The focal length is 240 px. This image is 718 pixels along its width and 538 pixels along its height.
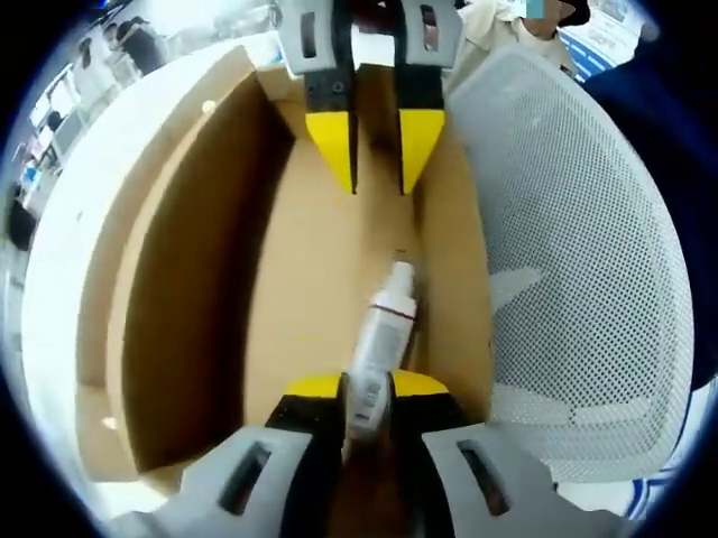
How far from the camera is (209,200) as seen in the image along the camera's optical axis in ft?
0.402

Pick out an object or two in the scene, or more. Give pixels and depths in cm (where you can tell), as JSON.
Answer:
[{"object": "small white bottle", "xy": [387, 319], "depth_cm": 13.3}, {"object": "open cardboard shoe box", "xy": [180, 313], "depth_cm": 9.8}, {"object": "white mesh panel", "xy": [572, 258]}]

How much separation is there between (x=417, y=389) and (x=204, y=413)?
0.447 feet

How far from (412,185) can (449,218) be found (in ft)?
0.093

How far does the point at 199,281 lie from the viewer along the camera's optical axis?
0.118m

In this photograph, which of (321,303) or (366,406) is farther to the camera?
(321,303)

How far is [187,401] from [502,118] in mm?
383

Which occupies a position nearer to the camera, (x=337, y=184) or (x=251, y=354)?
(x=251, y=354)

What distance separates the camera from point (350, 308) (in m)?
0.163

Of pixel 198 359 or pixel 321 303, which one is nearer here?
pixel 198 359

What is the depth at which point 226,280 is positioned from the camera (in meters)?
0.148

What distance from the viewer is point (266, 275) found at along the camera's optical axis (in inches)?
6.39

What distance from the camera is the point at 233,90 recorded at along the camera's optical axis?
11.8 cm

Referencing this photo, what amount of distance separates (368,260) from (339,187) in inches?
2.83

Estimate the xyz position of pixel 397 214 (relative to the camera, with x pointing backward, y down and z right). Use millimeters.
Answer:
(-190, -43, 24)

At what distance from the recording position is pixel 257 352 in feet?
0.469

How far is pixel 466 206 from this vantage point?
0.105m

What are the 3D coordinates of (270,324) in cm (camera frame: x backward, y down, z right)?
(-15.1, 4.0, -6.7)
